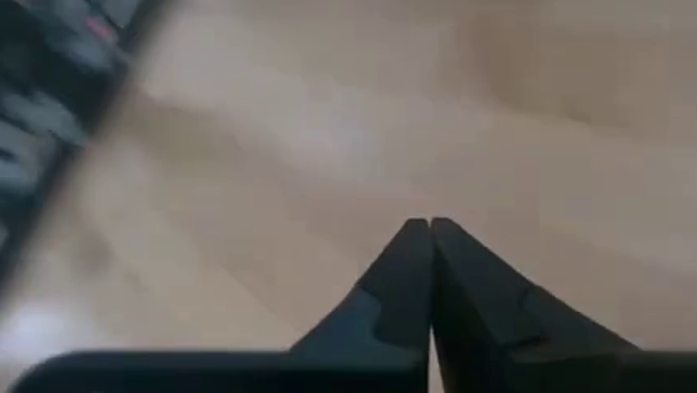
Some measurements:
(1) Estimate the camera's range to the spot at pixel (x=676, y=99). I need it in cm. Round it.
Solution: 19 centimetres
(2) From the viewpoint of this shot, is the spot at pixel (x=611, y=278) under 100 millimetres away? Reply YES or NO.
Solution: NO
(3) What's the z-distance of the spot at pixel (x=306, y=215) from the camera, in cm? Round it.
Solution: 31 centimetres
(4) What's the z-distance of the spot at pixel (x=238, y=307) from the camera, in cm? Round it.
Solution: 32 centimetres
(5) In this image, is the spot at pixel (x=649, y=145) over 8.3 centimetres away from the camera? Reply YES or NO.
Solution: YES
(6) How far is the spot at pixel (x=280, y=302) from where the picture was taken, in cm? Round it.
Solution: 30 centimetres
